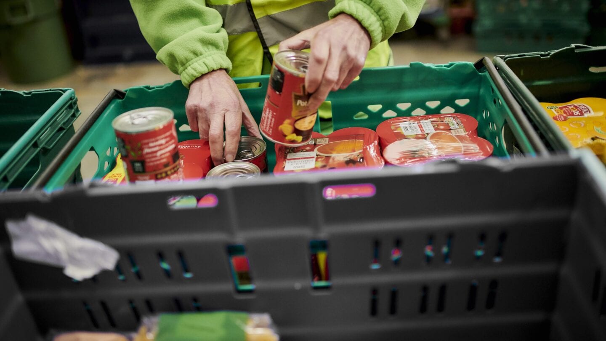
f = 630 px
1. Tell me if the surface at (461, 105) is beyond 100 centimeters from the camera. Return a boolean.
False
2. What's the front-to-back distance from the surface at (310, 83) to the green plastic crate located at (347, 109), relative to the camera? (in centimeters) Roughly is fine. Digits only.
18
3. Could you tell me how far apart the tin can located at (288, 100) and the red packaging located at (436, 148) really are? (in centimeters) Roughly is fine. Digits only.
20
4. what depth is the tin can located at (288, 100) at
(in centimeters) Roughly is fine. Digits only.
67
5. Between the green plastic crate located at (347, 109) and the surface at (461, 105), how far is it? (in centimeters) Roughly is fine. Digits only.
16
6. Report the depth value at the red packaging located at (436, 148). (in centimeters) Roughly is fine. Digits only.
75
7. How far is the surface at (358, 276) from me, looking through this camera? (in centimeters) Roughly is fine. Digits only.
58
